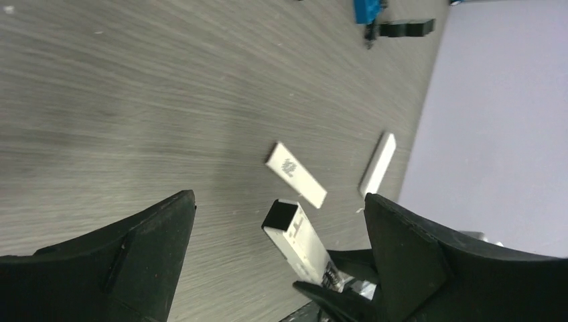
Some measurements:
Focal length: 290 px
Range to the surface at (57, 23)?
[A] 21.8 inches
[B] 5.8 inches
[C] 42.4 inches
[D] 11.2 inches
B
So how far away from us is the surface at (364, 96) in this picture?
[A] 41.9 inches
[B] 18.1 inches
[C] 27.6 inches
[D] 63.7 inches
B
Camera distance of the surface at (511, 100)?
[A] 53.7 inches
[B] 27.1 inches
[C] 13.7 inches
B
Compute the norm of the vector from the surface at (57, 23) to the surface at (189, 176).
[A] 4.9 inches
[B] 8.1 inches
A
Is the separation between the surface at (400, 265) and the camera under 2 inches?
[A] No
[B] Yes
A
